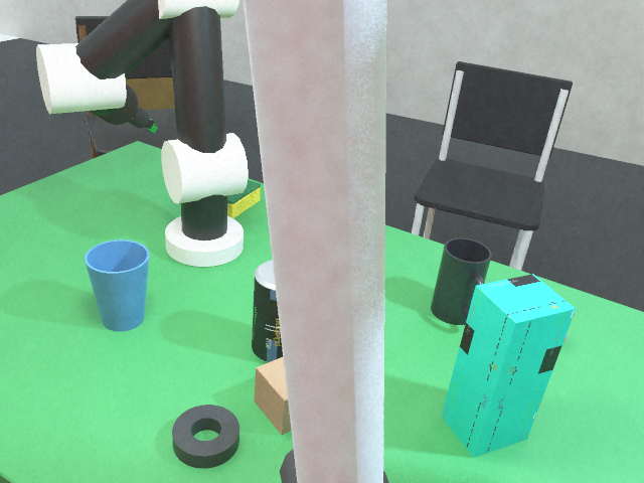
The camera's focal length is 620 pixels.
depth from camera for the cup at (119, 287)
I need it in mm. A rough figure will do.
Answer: 771
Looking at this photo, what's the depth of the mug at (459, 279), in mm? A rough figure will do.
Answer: 856
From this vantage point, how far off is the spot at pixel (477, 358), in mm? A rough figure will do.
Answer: 656
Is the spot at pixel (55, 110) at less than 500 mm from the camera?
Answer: Nope
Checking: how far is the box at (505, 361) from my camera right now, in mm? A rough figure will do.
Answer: 618
